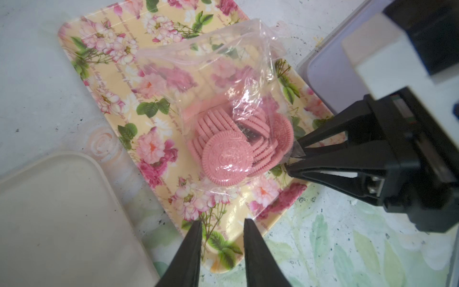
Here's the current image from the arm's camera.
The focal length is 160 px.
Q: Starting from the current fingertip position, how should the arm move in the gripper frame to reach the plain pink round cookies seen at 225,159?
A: Head 0.000 m to the right, 0.014 m up and 0.049 m forward.
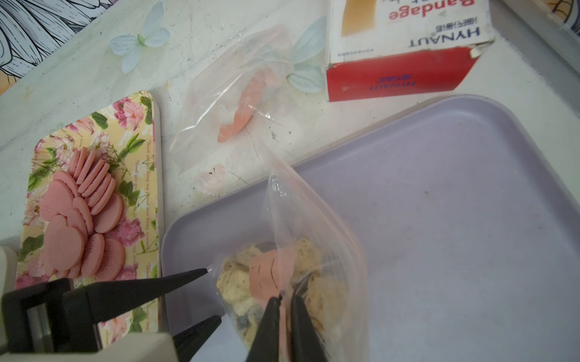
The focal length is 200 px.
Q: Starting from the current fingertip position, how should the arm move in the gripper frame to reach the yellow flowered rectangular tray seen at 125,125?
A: Head 0.216 m to the left, 0.039 m up and 0.215 m forward.
